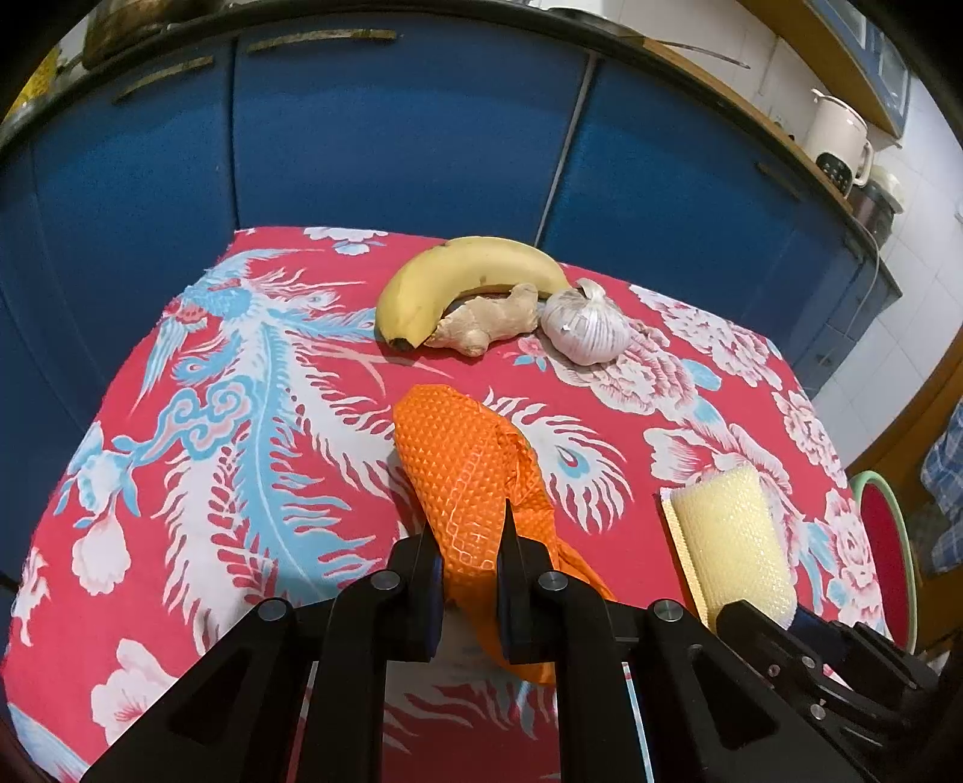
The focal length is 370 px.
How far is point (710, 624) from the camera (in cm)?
11.6
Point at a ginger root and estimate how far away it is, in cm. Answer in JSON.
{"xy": [494, 317], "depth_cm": 19.8}
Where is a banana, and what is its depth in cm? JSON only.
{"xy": [458, 271], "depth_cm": 20.6}
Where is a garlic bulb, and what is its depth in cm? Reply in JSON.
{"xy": [587, 326], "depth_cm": 19.4}
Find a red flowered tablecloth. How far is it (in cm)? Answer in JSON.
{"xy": [199, 422], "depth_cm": 14.0}
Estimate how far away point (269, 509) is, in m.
0.125
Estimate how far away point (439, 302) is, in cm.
18.9
